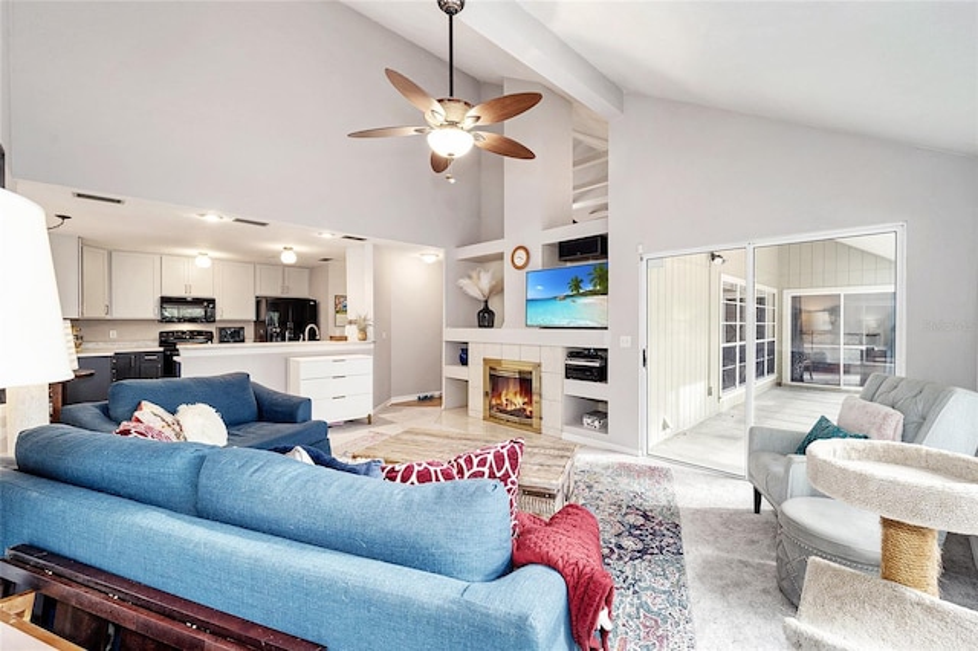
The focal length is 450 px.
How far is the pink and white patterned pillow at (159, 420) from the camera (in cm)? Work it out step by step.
Endpoints: (135, 411), (185, 439)
Actual size ≈ 30.8 cm
Size in pixels = √((185 − 135)² + (439 − 411)²) = 57 px
Depth = focal length × actual size ÷ size in pixels = 450 × 30.8 ÷ 57 = 243.2 cm
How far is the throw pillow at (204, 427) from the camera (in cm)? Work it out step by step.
Endpoints: (178, 425), (226, 425)
Actual size ≈ 28.1 cm
Size in pixels = 226 − 178 = 48 px
Depth = focal length × actual size ÷ size in pixels = 450 × 28.1 ÷ 48 = 263.4 cm
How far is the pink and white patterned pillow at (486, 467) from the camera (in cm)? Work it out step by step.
Endpoints: (514, 438), (514, 534)
Actual size ≈ 30.4 cm
Size in pixels = 534 − 438 = 96 px
Depth = focal length × actual size ÷ size in pixels = 450 × 30.4 ÷ 96 = 142.5 cm
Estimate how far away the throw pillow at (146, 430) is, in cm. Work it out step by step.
Endpoints: (114, 432), (177, 441)
Actual size ≈ 28.1 cm
Size in pixels = √((177 − 114)² + (441 − 432)²) = 64 px
Depth = focal length × actual size ÷ size in pixels = 450 × 28.1 ÷ 64 = 197.6 cm
